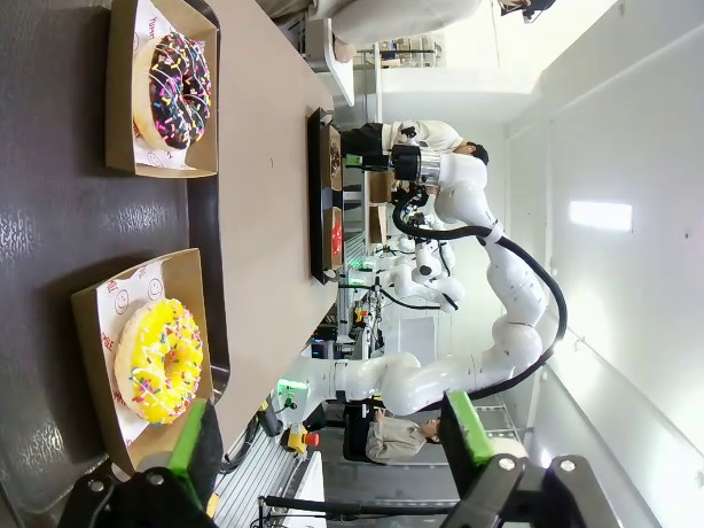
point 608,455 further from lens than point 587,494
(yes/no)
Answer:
Yes
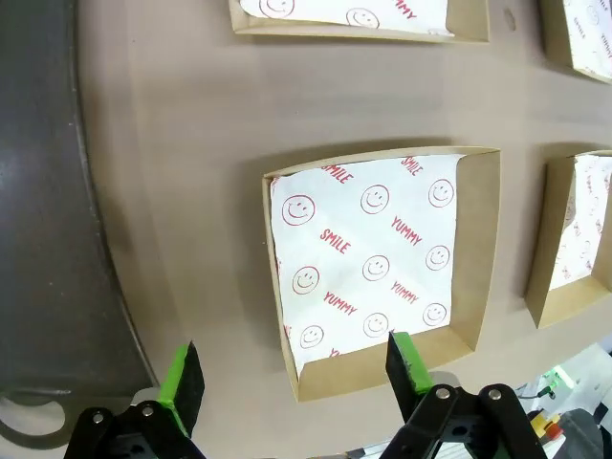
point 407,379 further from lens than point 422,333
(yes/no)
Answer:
No
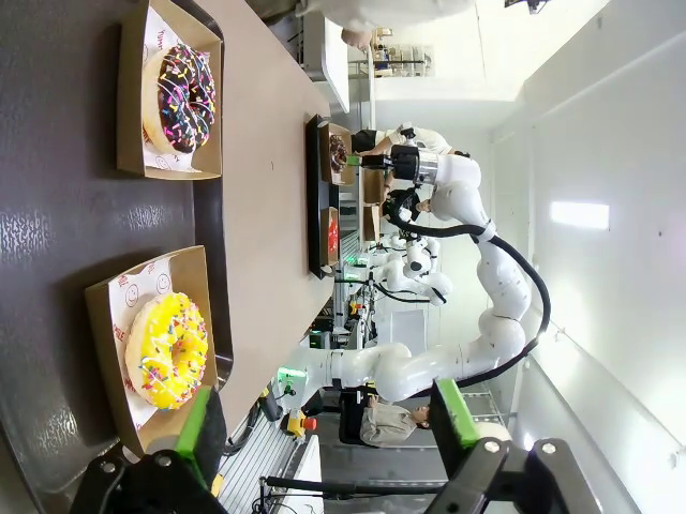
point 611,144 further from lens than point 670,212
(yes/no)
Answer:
Yes
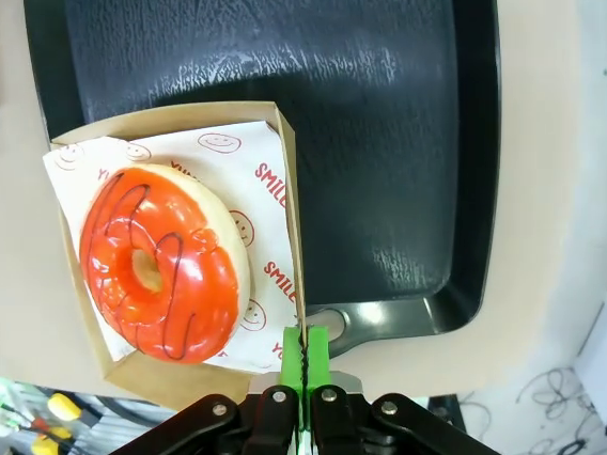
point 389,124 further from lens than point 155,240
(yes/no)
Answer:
Yes
